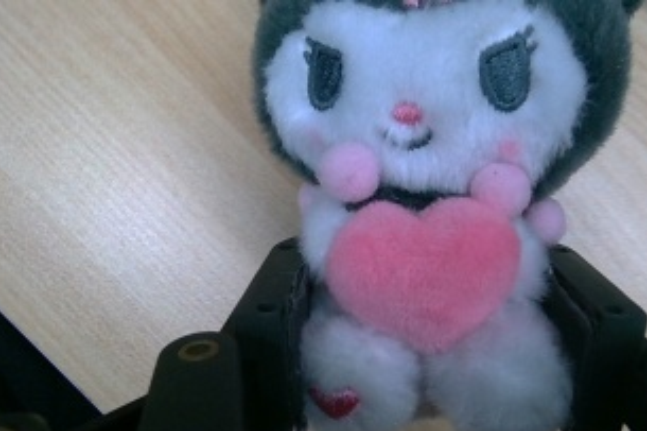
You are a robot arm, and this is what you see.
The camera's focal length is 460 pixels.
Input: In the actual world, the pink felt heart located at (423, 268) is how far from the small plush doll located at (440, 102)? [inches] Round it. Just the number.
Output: 1
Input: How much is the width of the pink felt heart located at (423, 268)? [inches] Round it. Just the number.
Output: 1
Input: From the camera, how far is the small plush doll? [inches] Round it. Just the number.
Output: 3
